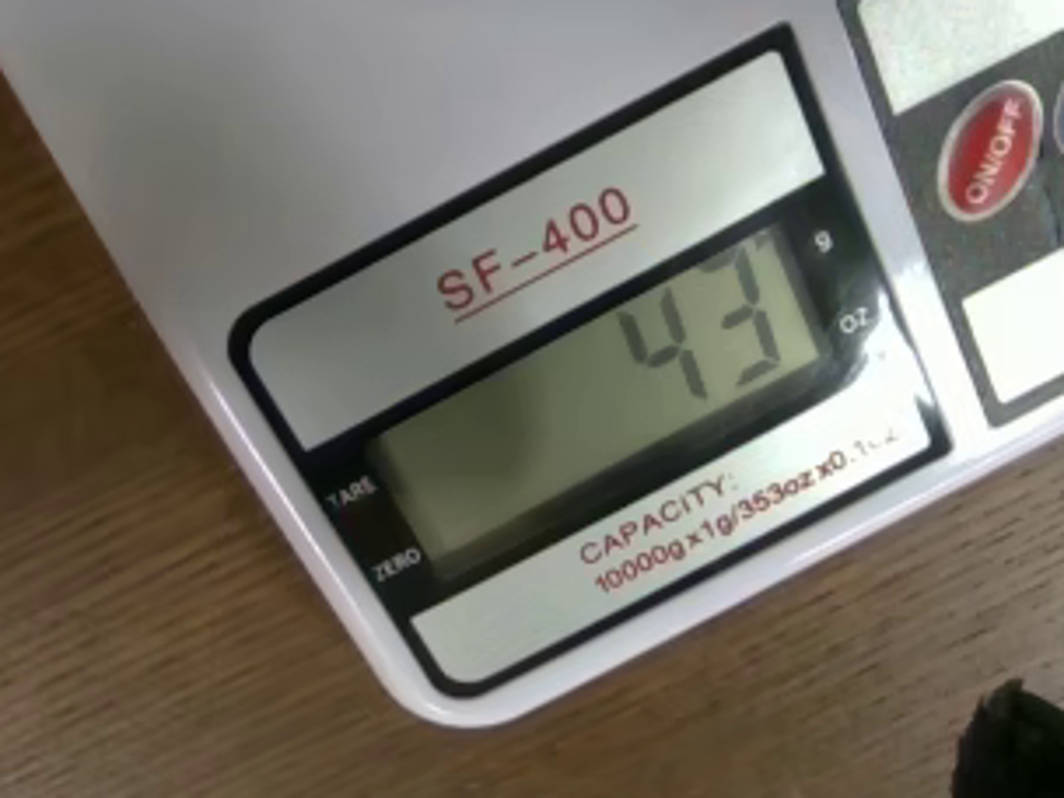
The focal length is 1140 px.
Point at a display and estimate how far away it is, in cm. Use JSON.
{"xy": [680, 358], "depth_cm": 12.8}
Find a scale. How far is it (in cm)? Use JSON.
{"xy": [705, 96], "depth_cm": 11.9}
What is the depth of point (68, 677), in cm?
15.1
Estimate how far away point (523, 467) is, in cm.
13.0
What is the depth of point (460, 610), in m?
0.13
